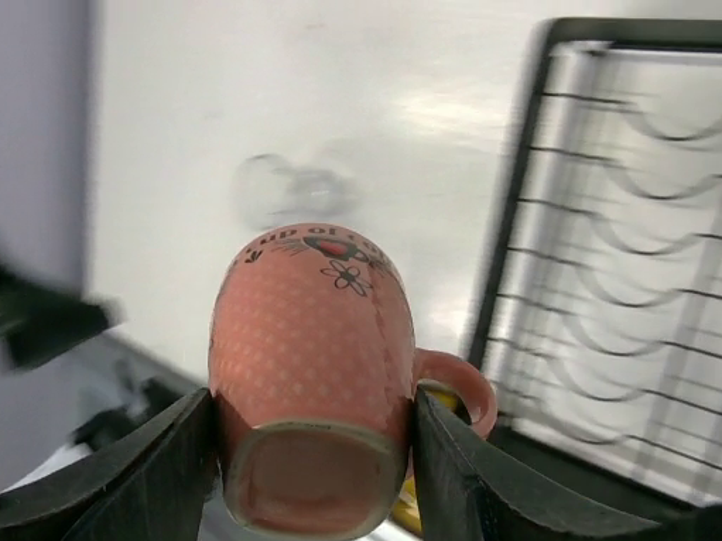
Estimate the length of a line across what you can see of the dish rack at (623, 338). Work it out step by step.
Physical span ≈ 29.4 cm
Edges: (620, 33), (620, 475)
Span in pixels = 475 - 33 = 442 px
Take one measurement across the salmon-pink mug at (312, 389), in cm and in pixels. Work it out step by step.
Physical span ≈ 8.0 cm
Edges: (224, 280), (398, 496)
Span in pixels = sqrt((398 - 224)^2 + (496 - 280)^2) = 277 px
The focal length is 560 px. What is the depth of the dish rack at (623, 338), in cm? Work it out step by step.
Depth = focal length * physical span / span in pixels = 560 * 29.4 / 442 = 37.2 cm
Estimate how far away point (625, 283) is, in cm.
37.7
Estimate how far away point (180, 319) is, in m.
0.719
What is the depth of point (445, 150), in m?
0.461
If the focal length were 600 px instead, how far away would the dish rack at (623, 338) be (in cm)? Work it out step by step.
Depth = focal length * physical span / span in pixels = 600 * 29.4 / 442 = 39.9 cm
